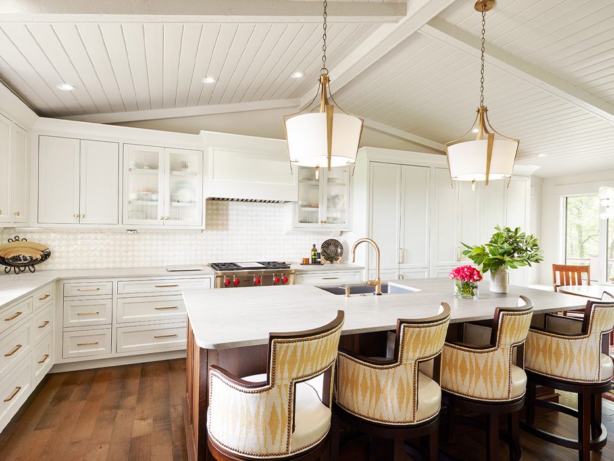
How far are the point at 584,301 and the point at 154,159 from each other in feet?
13.0

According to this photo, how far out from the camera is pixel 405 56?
3456 millimetres

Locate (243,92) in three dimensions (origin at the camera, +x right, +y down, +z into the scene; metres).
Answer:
(-0.72, -1.55, 3.97)

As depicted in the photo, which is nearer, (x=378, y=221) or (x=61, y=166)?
(x=61, y=166)

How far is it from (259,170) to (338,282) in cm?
167

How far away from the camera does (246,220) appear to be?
4543 mm

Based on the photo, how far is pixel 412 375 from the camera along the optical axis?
1.62 m

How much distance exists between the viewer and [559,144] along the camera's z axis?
5.03 meters

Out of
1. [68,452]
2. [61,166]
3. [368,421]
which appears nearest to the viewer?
[368,421]

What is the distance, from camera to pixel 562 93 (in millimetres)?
3575

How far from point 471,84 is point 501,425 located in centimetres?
321

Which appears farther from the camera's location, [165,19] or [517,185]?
[517,185]

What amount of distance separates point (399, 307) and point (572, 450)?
57.4 inches

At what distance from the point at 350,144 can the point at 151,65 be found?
6.46ft

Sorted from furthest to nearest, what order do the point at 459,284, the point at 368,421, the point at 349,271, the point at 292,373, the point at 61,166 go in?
the point at 349,271 > the point at 61,166 > the point at 459,284 > the point at 368,421 > the point at 292,373

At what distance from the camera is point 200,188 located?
3953 mm

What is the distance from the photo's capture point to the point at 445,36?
2.96 m

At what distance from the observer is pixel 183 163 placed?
12.8 ft

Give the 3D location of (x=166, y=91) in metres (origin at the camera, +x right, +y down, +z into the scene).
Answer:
(-1.40, -1.39, 3.48)

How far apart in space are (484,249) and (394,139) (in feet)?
10.5

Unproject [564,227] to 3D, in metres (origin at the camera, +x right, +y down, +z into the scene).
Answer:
(4.70, -0.05, 6.72)

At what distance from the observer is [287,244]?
480cm

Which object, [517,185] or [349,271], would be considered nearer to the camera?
[349,271]
